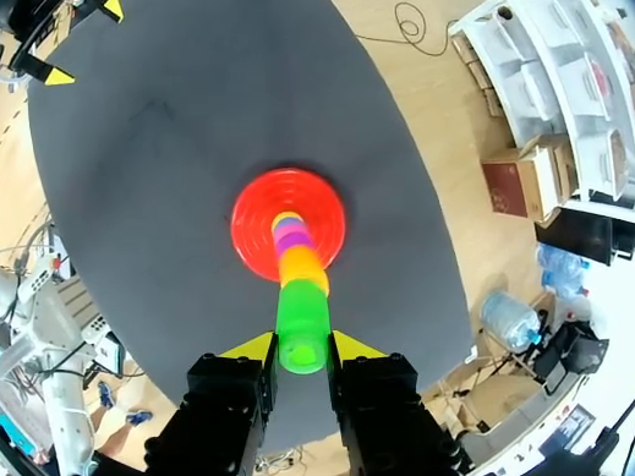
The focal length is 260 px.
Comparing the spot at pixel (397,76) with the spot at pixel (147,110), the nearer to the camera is the spot at pixel (147,110).
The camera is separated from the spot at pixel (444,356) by 50.6 cm.
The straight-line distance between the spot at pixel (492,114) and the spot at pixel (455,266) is 128.4 cm.
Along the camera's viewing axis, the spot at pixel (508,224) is 130.9 cm out.
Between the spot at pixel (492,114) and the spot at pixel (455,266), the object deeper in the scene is the spot at pixel (492,114).
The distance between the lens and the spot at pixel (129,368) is 112.7 cm.
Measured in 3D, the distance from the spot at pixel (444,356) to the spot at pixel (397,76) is 121.3 cm.
